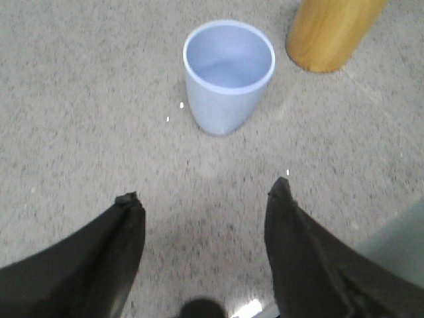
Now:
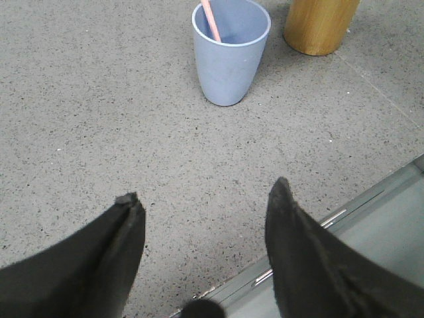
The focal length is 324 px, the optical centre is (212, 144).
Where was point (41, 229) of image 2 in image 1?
hidden
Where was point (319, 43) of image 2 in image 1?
[326, 60]
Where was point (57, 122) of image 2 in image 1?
[31, 155]
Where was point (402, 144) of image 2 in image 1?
[411, 182]
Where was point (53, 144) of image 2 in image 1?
[26, 184]
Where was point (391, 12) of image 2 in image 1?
[406, 17]
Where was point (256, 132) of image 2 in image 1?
[253, 168]
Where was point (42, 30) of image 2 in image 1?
[11, 36]
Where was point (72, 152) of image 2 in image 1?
[48, 193]
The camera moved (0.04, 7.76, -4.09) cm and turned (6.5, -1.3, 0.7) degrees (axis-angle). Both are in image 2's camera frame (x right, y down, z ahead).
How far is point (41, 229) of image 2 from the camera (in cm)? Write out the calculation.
Same point in image 1: hidden, so can't triangulate
Depth by eye ≈ 31.0 cm
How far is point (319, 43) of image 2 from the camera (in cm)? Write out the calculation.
Same point in image 1: (326, 60)
Lens distortion: small
With the camera's turn undone = (326, 60) rotated by (-6.5, 1.3, -0.7) degrees = (331, 96)
Shift in y = 96 − 43 = 53 px
Pixels from centre = 96 − 144 = -48 px
Depth = (focal length × move down − pixels from centre × move ahead) ÷ shift = (324 × 7.76 − (-48) × (-4.09)) ÷ 53 = (2514.24 − 196.32) ÷ 53 = 2317.92 ÷ 53 = 43.7 cm
